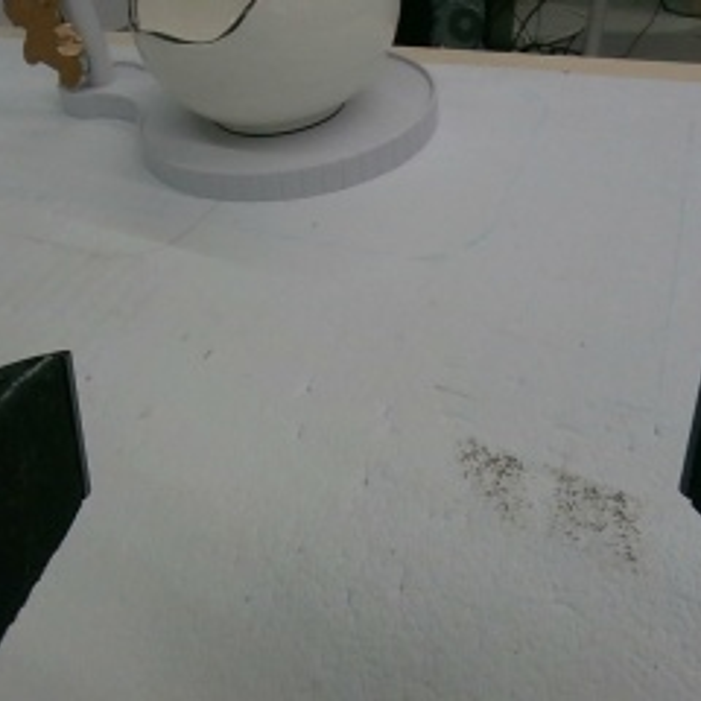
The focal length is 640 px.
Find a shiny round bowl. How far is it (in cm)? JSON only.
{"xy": [261, 62], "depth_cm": 27.6}
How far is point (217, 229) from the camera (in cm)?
29.4
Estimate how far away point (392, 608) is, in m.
0.159
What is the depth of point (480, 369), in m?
0.213
